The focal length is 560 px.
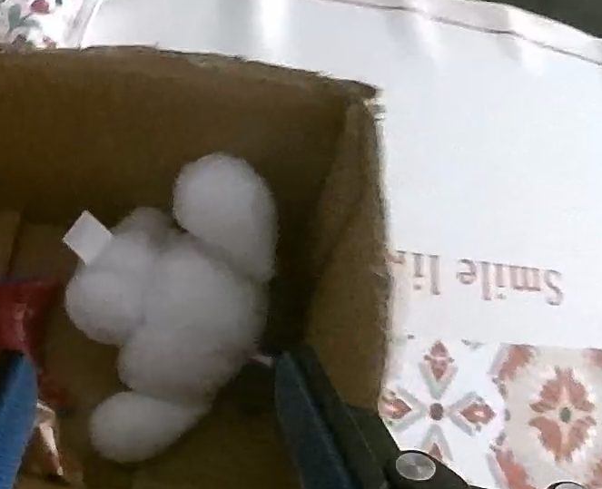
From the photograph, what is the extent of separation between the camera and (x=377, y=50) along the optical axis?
401 millimetres

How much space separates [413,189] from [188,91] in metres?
0.202

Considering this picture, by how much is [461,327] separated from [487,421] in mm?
58

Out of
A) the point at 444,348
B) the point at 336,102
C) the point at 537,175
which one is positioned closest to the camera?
the point at 336,102

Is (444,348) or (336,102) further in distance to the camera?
(444,348)

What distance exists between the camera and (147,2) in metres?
0.387

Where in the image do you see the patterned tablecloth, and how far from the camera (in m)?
(599,434), 0.310 m

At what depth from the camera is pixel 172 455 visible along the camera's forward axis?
25.2 cm

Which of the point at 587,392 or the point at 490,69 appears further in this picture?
the point at 490,69

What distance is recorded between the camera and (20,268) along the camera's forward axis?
0.907ft

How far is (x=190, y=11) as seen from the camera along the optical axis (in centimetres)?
38.9

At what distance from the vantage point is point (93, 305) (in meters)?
0.224

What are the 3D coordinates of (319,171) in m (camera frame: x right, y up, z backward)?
(0.008, 0.029, -0.221)

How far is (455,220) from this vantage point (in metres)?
0.351

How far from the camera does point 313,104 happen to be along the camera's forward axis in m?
0.189

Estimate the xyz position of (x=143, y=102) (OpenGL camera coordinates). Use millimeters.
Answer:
(-56, 52, -192)

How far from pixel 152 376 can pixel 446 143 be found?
25.3 centimetres

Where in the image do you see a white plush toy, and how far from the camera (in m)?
[172, 298], 0.225 m

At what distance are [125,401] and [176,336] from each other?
43mm
